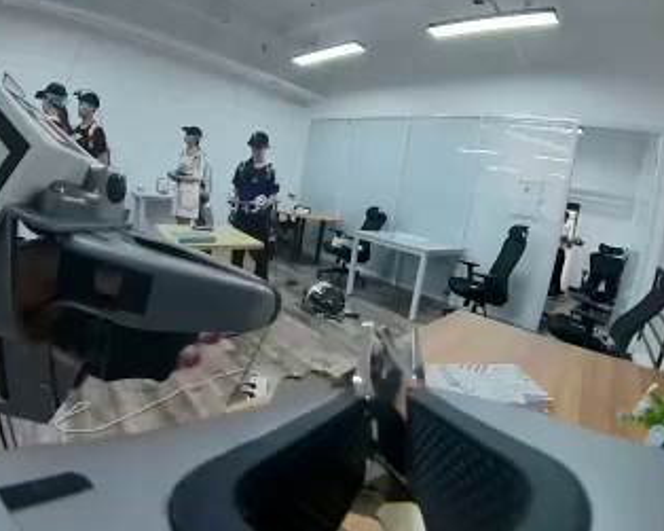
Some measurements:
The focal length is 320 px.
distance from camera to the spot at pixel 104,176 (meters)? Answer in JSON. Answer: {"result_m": 0.166}
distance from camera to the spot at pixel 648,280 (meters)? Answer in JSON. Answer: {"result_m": 2.161}
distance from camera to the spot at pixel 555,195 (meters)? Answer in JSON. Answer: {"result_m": 2.767}
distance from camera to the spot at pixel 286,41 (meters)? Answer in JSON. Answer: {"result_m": 4.548}
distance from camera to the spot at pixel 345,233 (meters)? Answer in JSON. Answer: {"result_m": 4.649}
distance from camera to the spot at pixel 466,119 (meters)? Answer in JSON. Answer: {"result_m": 3.362}
